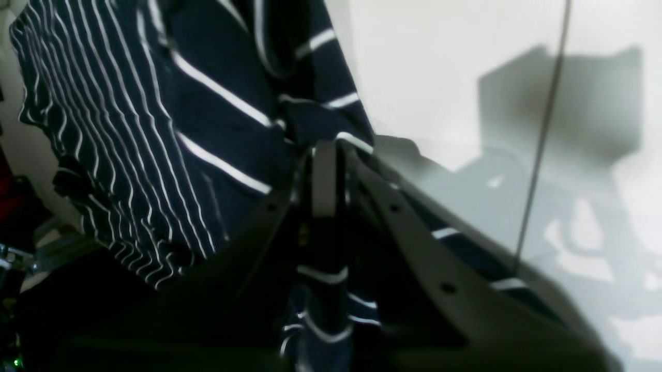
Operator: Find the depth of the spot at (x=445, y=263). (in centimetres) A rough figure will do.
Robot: The spot at (x=445, y=263) sits about 6 cm away.
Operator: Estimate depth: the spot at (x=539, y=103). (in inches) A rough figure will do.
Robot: Approximately 4 in.
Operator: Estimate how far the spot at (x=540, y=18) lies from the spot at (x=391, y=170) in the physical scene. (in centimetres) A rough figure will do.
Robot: 7 cm
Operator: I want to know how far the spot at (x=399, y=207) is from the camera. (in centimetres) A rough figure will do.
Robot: About 8 cm.
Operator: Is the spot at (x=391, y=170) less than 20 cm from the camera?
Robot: Yes.
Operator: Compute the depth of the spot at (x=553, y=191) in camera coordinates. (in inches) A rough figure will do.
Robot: Maybe 4 in.
